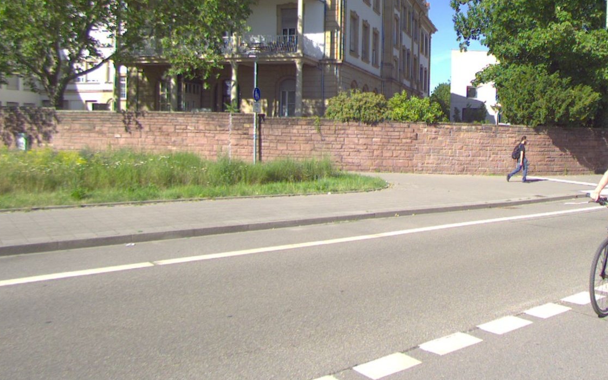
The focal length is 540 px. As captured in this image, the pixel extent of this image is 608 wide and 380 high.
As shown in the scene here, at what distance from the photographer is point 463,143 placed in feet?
76.8

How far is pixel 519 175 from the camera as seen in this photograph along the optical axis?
2272 cm

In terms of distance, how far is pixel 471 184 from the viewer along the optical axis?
18.0 metres

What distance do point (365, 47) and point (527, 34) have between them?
18.4m

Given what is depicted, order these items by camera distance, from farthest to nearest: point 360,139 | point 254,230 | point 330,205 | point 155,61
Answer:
point 155,61, point 360,139, point 330,205, point 254,230

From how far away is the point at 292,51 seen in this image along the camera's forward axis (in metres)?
33.0

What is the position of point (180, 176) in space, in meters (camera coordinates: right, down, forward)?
(-3.11, -0.34, 14.33)

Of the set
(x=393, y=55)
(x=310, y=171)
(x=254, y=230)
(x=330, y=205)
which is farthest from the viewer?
(x=393, y=55)

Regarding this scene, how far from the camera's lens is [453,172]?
23437 mm

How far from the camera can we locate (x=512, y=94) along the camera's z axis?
2447 centimetres

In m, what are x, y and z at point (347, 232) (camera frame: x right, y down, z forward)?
(0.78, 0.72, 9.52)

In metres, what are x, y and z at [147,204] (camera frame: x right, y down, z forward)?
(-3.14, 0.27, 11.59)

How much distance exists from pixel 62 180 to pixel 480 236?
9.21 m

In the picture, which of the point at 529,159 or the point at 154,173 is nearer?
the point at 154,173

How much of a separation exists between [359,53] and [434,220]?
29538 millimetres

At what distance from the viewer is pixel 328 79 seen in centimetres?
3519

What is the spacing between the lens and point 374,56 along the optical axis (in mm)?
43878

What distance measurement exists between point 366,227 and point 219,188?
468 cm

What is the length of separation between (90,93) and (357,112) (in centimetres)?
5657

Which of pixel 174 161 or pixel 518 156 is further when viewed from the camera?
pixel 518 156

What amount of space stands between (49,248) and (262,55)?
26782 mm

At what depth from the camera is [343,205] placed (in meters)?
12.1
